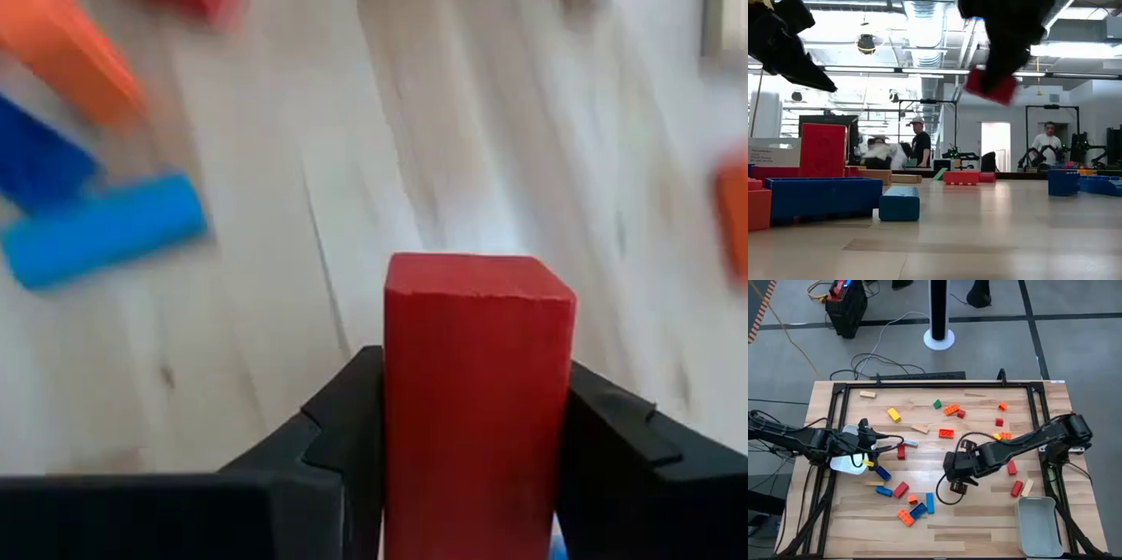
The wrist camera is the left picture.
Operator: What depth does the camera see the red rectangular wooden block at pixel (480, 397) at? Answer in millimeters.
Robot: around 77 mm
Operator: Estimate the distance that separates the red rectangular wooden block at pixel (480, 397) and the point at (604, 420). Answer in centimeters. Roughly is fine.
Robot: around 2 cm
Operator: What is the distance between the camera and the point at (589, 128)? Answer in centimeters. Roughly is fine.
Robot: around 24 cm
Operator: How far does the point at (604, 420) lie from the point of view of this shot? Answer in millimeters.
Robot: around 68 mm
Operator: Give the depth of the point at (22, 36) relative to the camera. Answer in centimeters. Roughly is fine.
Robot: around 18 cm
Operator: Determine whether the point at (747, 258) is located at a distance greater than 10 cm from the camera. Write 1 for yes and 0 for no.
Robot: 1
